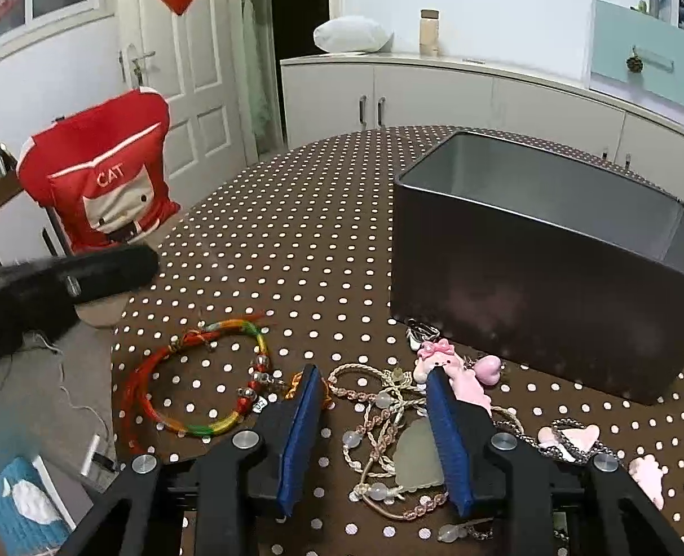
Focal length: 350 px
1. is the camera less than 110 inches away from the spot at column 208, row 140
Yep
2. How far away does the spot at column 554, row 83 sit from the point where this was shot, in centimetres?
66.7 centimetres.
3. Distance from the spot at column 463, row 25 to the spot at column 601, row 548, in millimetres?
Estimated: 1510 millimetres.
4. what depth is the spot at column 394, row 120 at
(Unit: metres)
It's about 1.003 metres away.
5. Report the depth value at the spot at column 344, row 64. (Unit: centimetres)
The depth is 97.5 centimetres.
